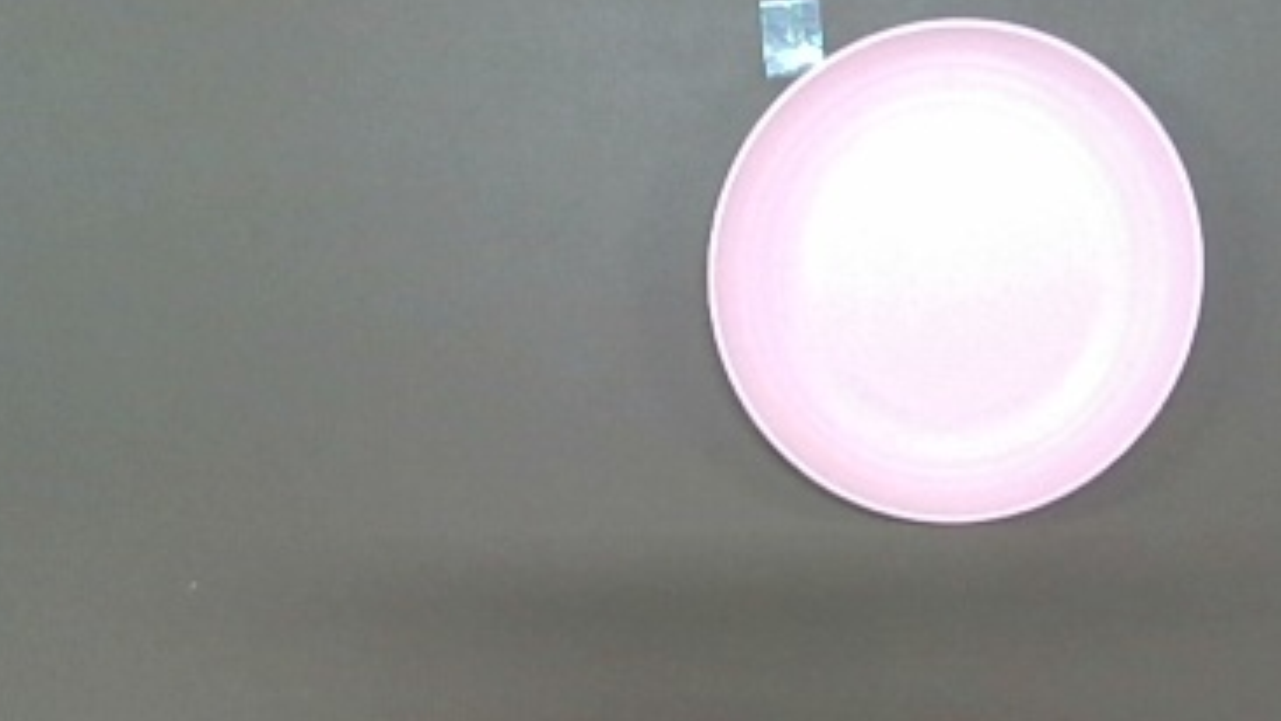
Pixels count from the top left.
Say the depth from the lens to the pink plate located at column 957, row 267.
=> 55.8 cm from the camera.
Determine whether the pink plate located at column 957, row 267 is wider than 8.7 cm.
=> yes
